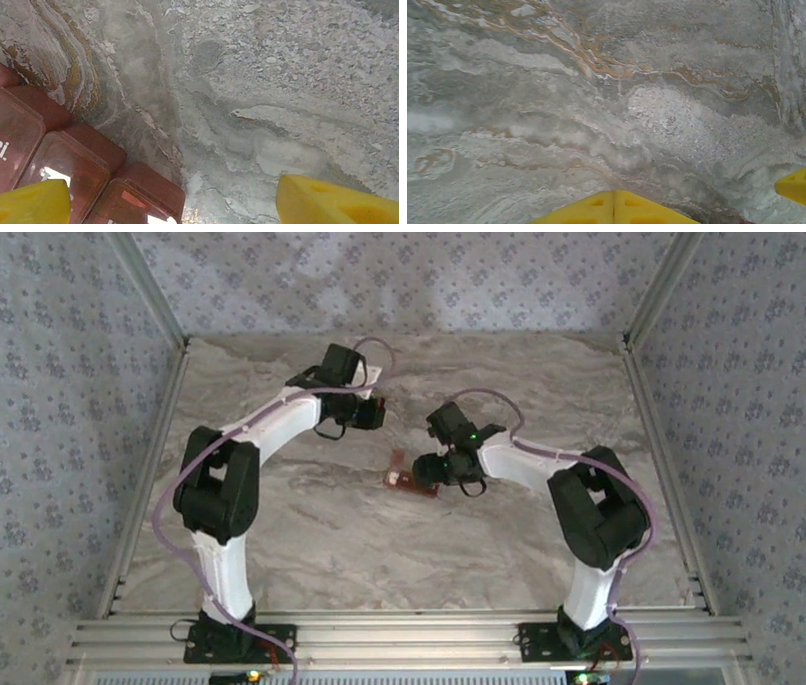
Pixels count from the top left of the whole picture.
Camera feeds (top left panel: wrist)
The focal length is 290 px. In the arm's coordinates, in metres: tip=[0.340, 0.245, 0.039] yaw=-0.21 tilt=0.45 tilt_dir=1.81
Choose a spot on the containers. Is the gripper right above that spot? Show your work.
Containers: at (46, 152)
Where the gripper would land: (184, 168)
Offset right in the image ≈ -0.045 m
Offset up in the image ≈ 0.012 m
Image right, in the arm's axes = (cos(yaw), sin(yaw)) = (cos(-0.21), sin(-0.21)) = (0.978, -0.208)
Image up, in the arm's axes = (-sin(yaw), cos(yaw)) = (0.208, 0.978)
Move = offset right × image right + offset up × image up = -0.045 × (0.978, -0.208) + 0.012 × (0.208, 0.978) = (-0.042, 0.021) m
New position = tip + move = (0.340, 0.245) + (-0.042, 0.021) = (0.298, 0.266) m
Length of the move = √((-0.042)² + 0.021²) = 0.047 m
Lined up (within 0.02 m)? 0.047 ≥ 0.02, so no
